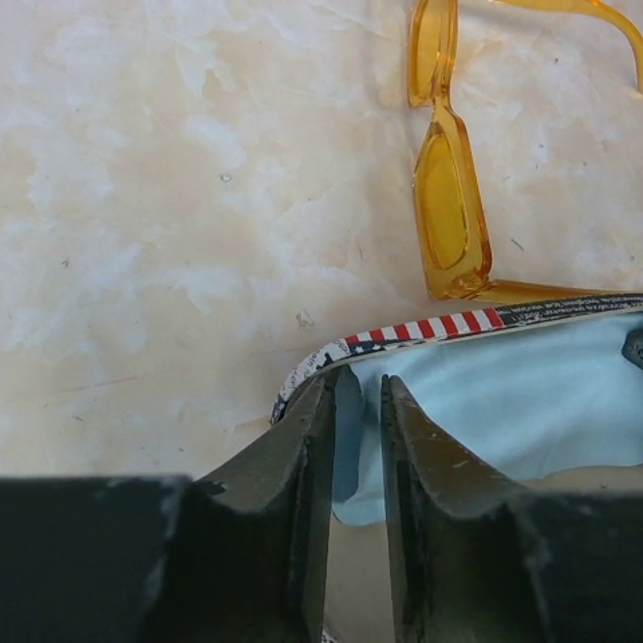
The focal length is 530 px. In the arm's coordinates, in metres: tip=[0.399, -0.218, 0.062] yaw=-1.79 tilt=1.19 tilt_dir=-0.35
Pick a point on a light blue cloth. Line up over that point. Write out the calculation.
Light blue cloth: at (543, 401)
Going straight down, the gripper lands at: (354, 391)
Gap right in the picture ≈ 0.072 m
Gap up in the picture ≈ 0.003 m
Picture right, in the arm's axes = (cos(yaw), sin(yaw)) = (cos(-1.79), sin(-1.79)) = (-0.217, -0.976)
Picture up, in the arm's axes = (-sin(yaw), cos(yaw)) = (0.976, -0.217)
Move = gap right × picture right + gap up × picture up = 0.072 × (-0.217, -0.976) + 0.003 × (0.976, -0.217) = (-0.013, -0.071) m
Target = tip + move = (0.399, -0.218) + (-0.013, -0.071) = (0.386, -0.289) m
Length of the move = √((-0.013)² + (-0.071)²) = 0.072 m
Already lined up (within 0.02 m)? 0.072 ≥ 0.02, so no
